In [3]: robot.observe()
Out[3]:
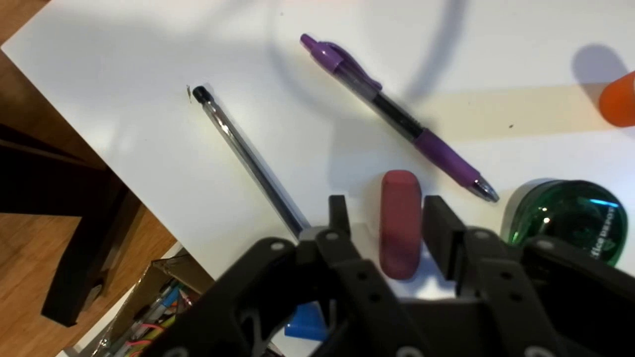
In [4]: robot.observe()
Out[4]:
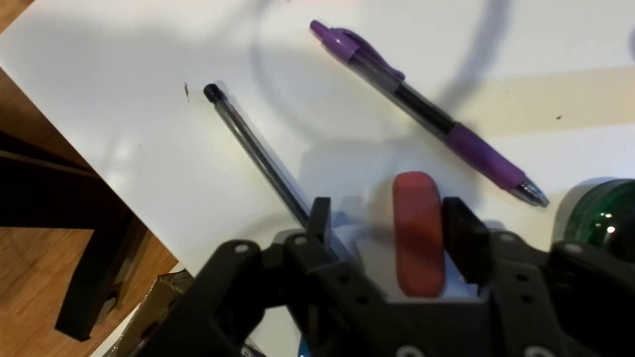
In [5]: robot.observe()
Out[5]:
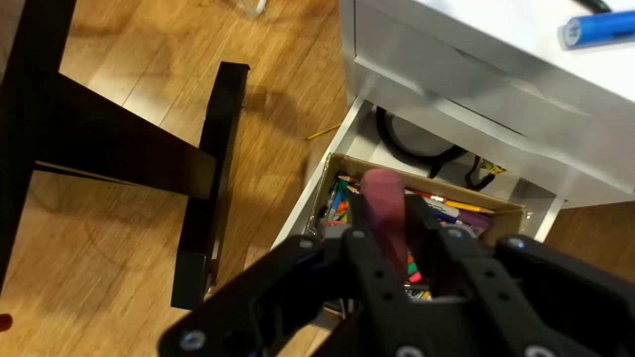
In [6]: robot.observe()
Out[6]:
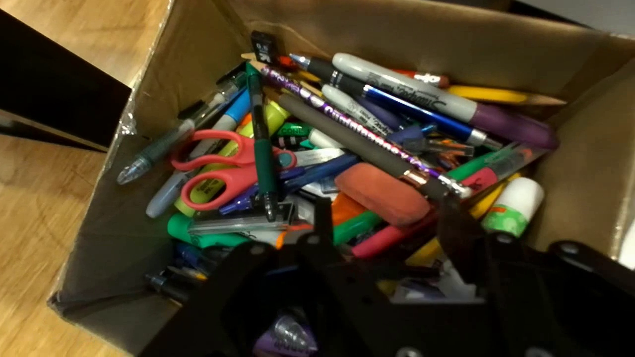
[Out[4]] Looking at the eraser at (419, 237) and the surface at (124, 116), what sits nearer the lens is the eraser at (419, 237).
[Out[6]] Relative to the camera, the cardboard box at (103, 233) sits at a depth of 20.7 centimeters.
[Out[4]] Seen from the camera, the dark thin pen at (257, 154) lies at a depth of 18.4 centimeters.
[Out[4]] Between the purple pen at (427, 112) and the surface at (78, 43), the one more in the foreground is the purple pen at (427, 112).
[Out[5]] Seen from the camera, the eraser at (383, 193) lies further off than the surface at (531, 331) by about 9.6 centimeters.
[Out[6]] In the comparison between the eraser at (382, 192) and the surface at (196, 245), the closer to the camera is the eraser at (382, 192).
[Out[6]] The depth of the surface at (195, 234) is 23.5 centimeters.
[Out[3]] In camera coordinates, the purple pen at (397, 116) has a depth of 20.4 centimeters.
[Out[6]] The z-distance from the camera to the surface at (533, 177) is 22.1 centimeters.
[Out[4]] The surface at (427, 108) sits 17.5 centimeters from the camera.
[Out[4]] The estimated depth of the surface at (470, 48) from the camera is 18.4 centimeters.
